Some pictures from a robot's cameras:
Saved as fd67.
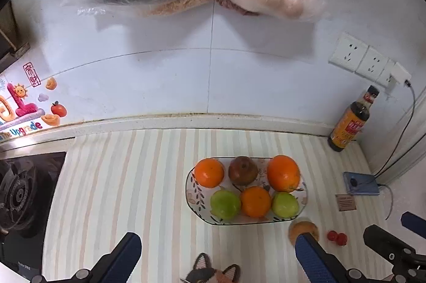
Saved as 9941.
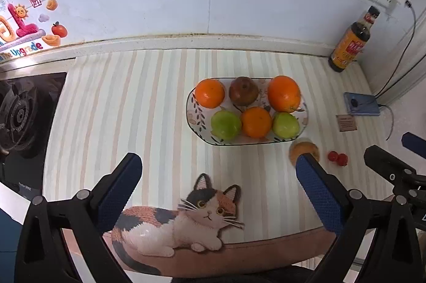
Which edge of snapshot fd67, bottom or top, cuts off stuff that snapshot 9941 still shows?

bottom

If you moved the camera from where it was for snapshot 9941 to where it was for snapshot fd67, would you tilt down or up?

up

